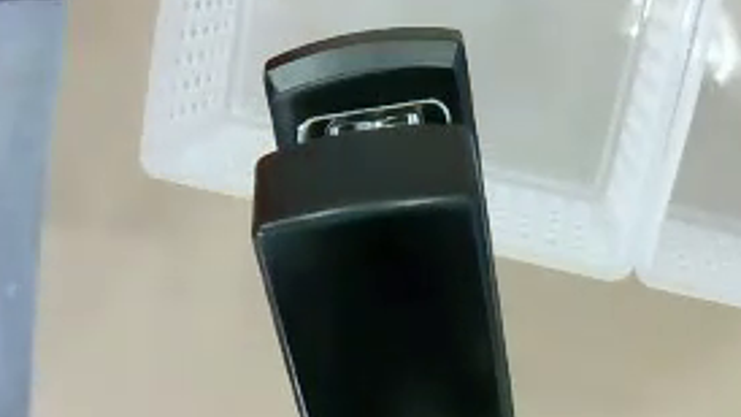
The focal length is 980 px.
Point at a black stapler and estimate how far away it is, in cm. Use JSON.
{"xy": [396, 388], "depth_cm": 11.8}
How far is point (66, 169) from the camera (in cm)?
49.6
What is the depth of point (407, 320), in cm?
11.3
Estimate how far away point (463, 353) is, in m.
0.116
